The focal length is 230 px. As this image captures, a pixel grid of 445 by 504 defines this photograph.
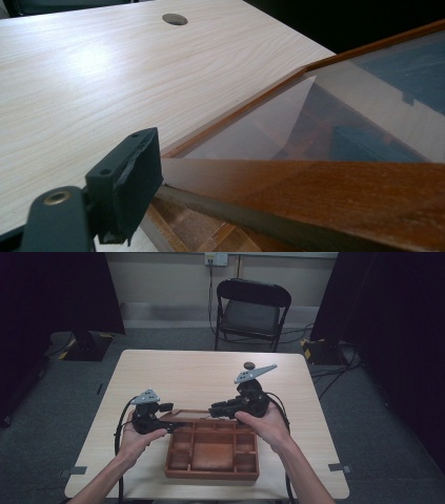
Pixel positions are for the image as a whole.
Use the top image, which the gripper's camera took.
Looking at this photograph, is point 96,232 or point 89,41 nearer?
point 96,232

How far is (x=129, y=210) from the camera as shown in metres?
0.069

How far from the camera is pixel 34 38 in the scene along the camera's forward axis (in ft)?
1.038

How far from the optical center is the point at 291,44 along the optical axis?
491 millimetres

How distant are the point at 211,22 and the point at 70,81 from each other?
302 millimetres

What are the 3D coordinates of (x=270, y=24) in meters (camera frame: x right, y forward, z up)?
(0.112, 0.537, 0.240)

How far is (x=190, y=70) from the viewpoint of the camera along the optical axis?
1.143ft

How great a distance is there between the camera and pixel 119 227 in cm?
6.5

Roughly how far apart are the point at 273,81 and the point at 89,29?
307 millimetres

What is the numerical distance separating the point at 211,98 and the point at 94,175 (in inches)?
10.23

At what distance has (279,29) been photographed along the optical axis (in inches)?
21.02

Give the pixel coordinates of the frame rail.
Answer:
(325, 193)

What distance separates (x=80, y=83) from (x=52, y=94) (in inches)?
1.31

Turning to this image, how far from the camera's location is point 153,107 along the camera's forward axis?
0.922 feet

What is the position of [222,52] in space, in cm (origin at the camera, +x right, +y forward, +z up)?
(0.1, 40.2, 12.9)

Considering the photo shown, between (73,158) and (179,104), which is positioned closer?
(73,158)

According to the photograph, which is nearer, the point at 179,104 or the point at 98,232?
the point at 98,232

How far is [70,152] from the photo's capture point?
0.218m
